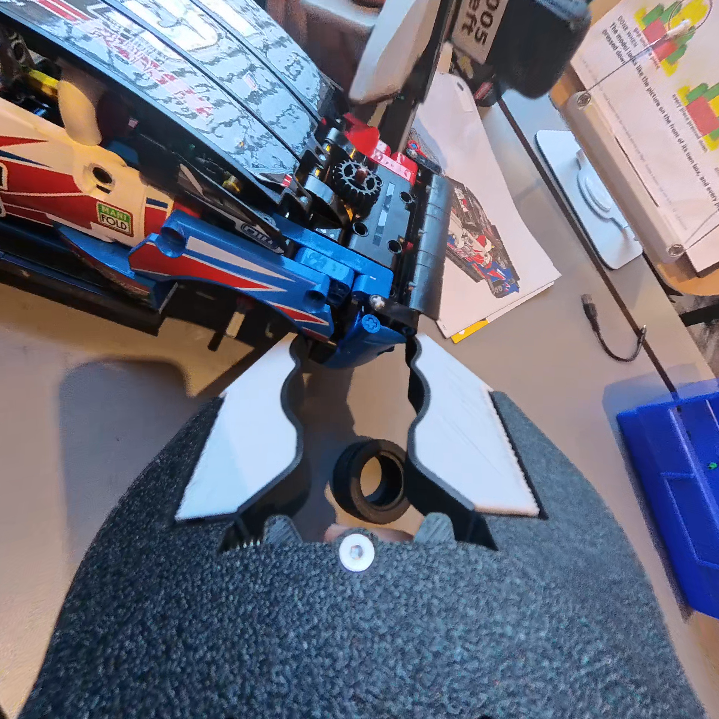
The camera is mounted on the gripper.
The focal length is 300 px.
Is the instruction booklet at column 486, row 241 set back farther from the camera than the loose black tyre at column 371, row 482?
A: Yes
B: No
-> A
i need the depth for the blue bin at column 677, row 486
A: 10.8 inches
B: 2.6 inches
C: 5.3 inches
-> A
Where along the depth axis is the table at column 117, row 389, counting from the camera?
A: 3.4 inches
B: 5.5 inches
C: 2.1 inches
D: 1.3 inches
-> B
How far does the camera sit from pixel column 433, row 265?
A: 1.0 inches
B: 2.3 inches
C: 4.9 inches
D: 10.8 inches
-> C
